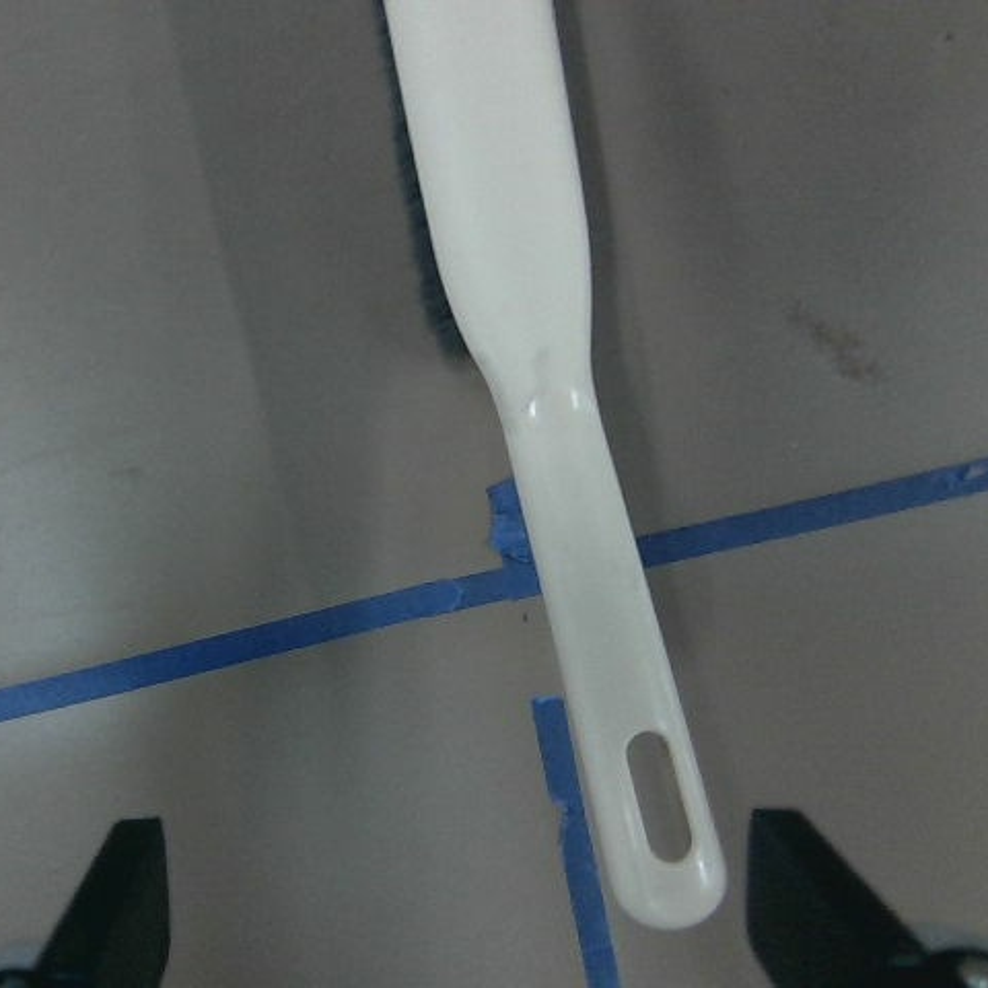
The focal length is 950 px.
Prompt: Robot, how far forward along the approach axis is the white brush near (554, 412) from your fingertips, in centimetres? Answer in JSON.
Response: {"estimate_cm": 7.2}

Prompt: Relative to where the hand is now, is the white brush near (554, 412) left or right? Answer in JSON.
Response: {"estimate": "right"}

